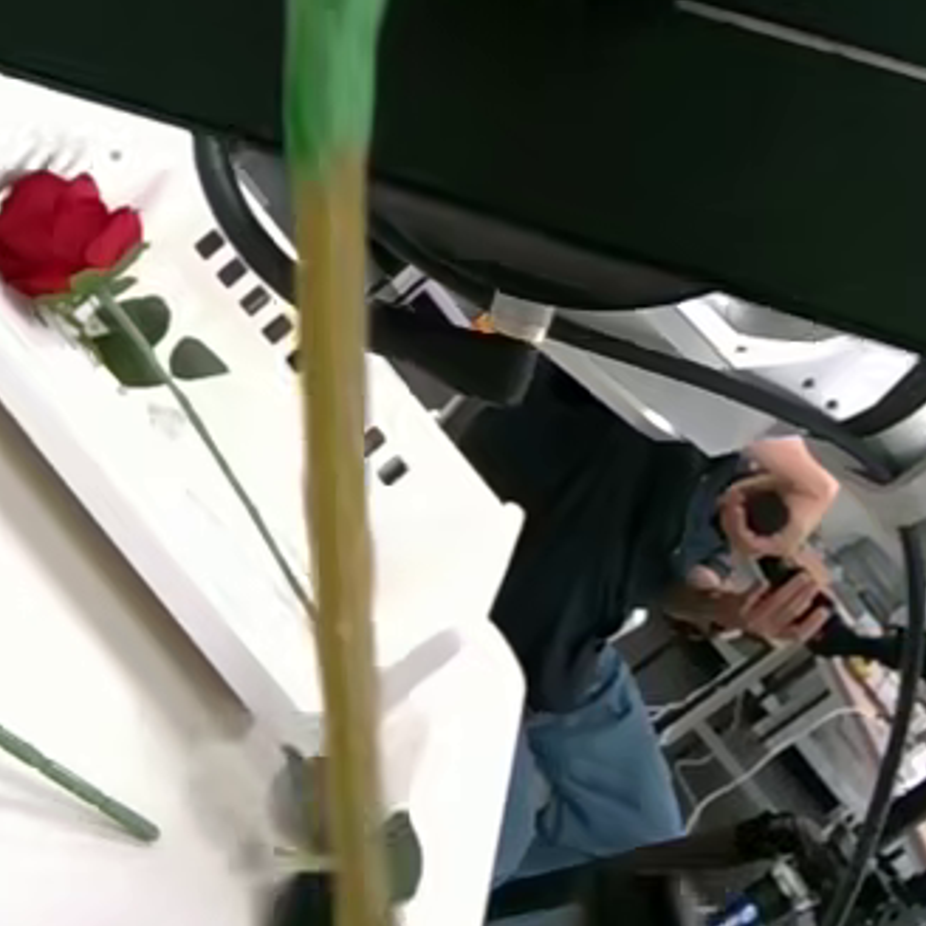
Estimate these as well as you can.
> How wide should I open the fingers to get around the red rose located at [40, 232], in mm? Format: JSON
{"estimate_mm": 63}
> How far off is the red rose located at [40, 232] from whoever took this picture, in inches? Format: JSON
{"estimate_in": 23.5}
